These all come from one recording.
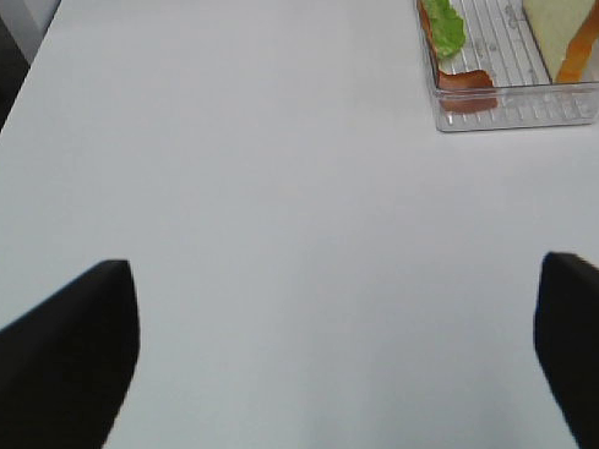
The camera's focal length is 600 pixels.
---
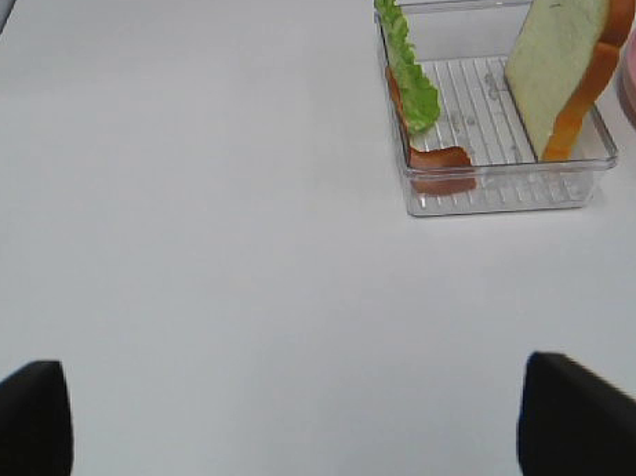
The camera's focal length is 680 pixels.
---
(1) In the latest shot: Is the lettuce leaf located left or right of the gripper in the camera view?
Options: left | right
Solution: right
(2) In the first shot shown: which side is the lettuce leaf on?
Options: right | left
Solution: right
